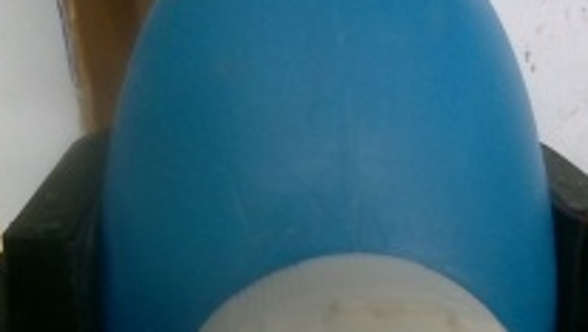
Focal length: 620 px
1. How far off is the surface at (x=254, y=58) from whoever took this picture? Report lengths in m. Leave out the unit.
0.077
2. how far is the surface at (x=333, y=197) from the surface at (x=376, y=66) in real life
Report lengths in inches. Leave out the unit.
0.7
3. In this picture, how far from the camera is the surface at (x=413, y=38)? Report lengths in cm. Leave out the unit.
8.0
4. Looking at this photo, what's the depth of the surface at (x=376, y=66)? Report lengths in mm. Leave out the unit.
77
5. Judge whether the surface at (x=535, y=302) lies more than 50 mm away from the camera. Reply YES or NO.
YES.
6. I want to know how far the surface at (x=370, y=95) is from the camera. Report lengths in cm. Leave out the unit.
7.6
